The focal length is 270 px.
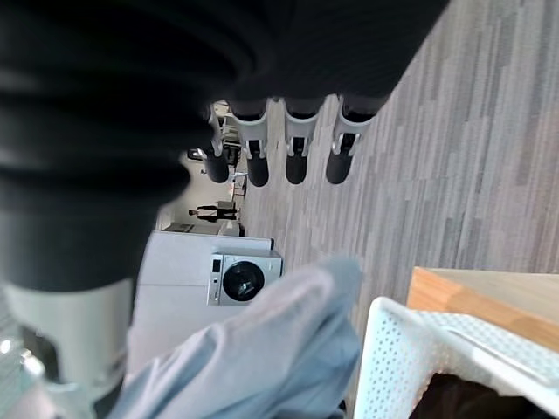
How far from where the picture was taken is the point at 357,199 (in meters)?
1.24

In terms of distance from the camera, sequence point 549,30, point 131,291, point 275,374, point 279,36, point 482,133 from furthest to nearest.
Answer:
1. point 482,133
2. point 549,30
3. point 275,374
4. point 131,291
5. point 279,36

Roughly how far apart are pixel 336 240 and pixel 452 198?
0.64m

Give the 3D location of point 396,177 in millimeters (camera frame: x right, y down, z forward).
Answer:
(474, -169, 1016)

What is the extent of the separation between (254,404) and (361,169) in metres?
1.19

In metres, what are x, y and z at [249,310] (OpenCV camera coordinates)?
(-0.014, 0.068, 0.214)

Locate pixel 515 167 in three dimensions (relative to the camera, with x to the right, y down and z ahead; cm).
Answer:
(57.7, -13.1, 63.9)

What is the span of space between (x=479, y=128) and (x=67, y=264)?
0.94 metres

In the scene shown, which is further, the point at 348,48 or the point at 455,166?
the point at 455,166

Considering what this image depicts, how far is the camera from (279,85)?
0.265ft

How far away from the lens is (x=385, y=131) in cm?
108.5

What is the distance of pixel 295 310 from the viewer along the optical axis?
0.20m

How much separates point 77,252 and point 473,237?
0.89 meters

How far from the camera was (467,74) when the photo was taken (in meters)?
0.77

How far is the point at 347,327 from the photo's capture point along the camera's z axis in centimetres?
20.7

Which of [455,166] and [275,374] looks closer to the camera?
[275,374]

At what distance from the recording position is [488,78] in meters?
0.71

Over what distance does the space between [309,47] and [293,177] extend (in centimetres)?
14.3

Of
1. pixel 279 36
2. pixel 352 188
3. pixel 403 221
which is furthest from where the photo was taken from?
pixel 352 188

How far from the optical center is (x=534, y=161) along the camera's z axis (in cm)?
59.9

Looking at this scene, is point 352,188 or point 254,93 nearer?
point 254,93

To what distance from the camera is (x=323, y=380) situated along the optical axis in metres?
0.20

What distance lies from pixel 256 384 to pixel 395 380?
0.28 metres
